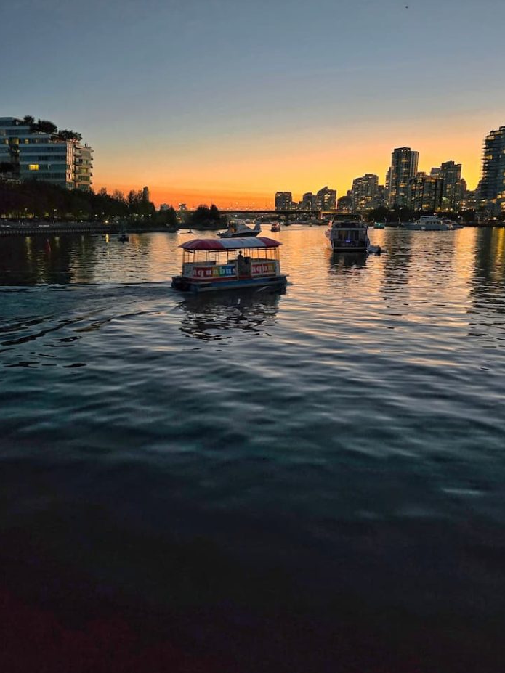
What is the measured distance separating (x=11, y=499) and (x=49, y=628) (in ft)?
13.2

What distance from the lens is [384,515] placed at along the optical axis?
31.0 ft

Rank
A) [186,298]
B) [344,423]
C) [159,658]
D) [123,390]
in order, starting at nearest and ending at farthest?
[159,658] → [344,423] → [123,390] → [186,298]

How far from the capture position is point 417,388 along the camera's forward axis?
56.5 feet

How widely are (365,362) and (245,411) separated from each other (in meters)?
7.46

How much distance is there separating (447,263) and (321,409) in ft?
210

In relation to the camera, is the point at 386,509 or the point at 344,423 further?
the point at 344,423

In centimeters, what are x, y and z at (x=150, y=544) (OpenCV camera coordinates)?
(-172, 350, 855)

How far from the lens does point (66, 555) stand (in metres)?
8.22

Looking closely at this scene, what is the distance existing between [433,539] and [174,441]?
261 inches

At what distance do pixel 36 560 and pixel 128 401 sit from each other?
8037 millimetres

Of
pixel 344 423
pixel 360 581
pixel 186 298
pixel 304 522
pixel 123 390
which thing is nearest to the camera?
pixel 360 581

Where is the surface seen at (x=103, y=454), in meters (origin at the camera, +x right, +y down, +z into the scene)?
(-3.52, 2.79, 12.11)

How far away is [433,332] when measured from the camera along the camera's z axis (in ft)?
87.8

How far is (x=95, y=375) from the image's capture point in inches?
746

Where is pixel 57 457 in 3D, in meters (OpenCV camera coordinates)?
(-4.55, 2.81, 11.94)

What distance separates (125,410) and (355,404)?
6961 millimetres

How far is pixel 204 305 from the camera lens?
115 ft

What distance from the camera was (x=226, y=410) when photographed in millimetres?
15101

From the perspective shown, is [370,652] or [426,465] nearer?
[370,652]

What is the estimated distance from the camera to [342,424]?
14.1 meters

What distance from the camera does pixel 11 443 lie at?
1278cm
